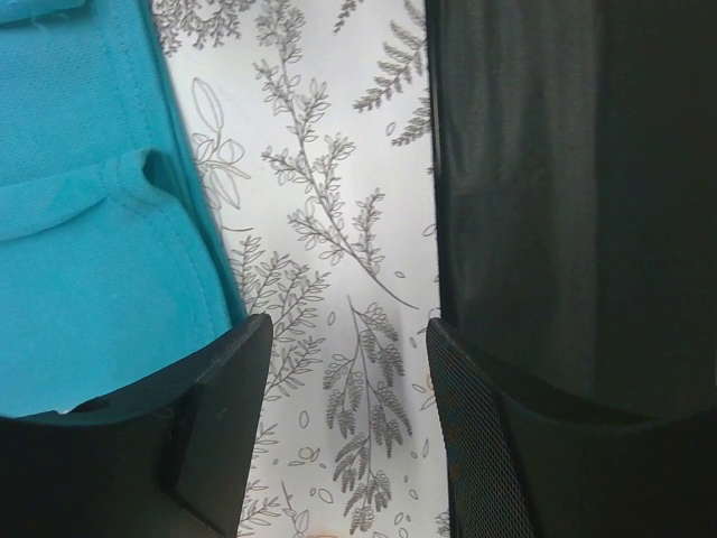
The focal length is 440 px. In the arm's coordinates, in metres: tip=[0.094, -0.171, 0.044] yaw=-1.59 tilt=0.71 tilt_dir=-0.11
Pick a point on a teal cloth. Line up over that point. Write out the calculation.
Teal cloth: at (118, 286)
Spot straight below the gripper: (340, 302)
Offset right in the image ≈ -0.088 m
Offset up in the image ≈ 0.008 m
Image right, in the arm's axes = (cos(yaw), sin(yaw)) = (cos(-1.59), sin(-1.59)) = (-0.019, -1.000)
Image up, in the arm's axes = (-sin(yaw), cos(yaw)) = (1.000, -0.019)
Move = offset right × image right + offset up × image up = -0.088 × (-0.019, -1.000) + 0.008 × (1.000, -0.019) = (0.010, 0.088) m
New position = tip + move = (0.094, -0.171) + (0.010, 0.088) = (0.104, -0.083) m
Length of the move = √(0.010² + 0.088²) = 0.089 m
Lined up already (within 0.02 m)? 0.089 ≥ 0.02, so no
